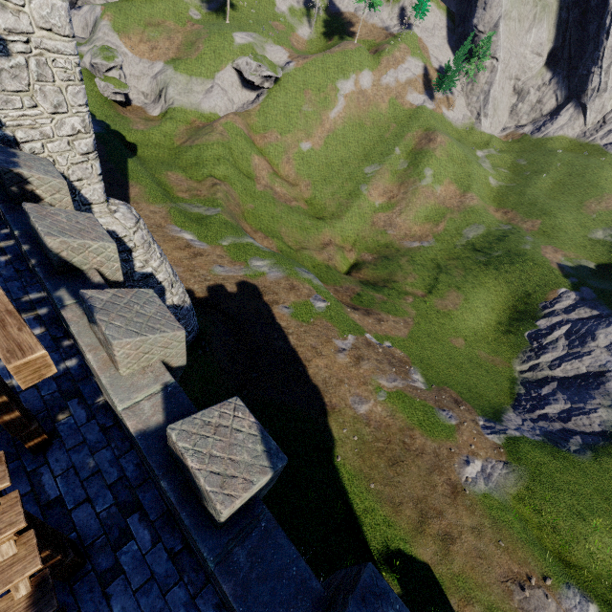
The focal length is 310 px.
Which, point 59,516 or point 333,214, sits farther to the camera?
point 333,214

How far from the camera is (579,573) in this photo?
16719 millimetres

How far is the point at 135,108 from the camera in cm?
4612

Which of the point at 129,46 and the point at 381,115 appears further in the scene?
the point at 381,115

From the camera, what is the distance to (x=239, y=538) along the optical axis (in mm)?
4281

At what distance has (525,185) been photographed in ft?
173

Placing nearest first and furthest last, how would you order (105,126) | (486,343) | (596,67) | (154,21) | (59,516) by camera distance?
(59,516) → (486,343) → (105,126) → (154,21) → (596,67)

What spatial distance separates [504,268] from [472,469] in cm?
3013

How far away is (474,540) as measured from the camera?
16.1 meters

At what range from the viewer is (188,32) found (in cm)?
4938

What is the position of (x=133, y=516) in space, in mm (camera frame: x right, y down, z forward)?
(-2796, 3416, 4957)

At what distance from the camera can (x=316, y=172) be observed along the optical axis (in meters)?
49.5

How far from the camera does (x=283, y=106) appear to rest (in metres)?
49.6

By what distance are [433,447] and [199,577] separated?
744 inches

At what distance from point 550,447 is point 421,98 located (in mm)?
60022

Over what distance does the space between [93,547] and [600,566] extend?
2553 centimetres

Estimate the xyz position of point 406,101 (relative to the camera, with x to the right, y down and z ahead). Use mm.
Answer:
(18566, -37571, 56312)

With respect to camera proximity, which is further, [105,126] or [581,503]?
[105,126]

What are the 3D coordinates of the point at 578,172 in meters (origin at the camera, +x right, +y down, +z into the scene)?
(46.43, -22.76, 52.22)

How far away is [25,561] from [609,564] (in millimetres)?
27040

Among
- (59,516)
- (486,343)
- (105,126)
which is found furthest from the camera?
(105,126)

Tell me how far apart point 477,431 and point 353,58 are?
61.0 m

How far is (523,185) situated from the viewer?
52531 mm
